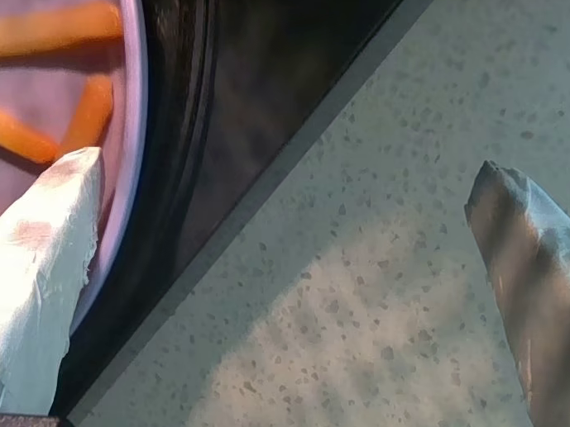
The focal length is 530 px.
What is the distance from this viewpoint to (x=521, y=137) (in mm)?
179

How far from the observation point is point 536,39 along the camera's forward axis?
17.3cm

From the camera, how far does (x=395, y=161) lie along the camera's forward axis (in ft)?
0.623

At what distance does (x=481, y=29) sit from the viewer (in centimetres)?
17.7

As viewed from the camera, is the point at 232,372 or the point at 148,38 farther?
the point at 232,372

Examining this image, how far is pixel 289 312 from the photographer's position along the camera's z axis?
20.9cm

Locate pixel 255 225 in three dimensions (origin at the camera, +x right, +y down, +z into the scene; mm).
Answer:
(-12, 4, 207)

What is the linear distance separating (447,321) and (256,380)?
7.8 cm

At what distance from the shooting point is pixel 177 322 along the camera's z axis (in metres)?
0.222

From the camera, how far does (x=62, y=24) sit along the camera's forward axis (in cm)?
14.2

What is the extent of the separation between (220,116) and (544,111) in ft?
0.346

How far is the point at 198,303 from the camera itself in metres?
0.218

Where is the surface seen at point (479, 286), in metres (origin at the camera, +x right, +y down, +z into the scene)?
(0.066, 0.025, 0.190)

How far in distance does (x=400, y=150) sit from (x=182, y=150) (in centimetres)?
8.0

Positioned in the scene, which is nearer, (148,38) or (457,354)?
(148,38)

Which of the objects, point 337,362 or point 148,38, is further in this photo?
point 337,362

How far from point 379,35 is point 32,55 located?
0.309 feet

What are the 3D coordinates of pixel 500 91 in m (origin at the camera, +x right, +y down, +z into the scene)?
(0.069, -0.040, 0.179)

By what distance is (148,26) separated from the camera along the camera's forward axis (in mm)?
141

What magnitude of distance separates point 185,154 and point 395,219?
0.083 metres
